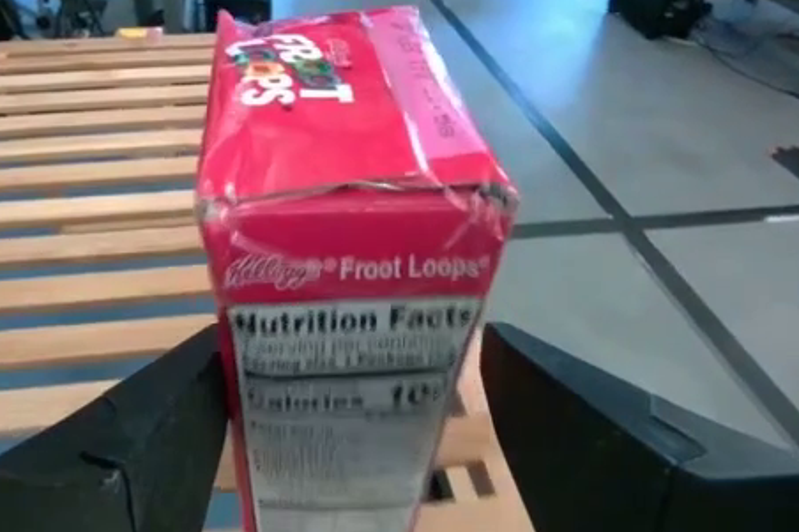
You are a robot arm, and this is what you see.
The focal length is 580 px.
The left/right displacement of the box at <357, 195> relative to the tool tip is 0.5 cm left.
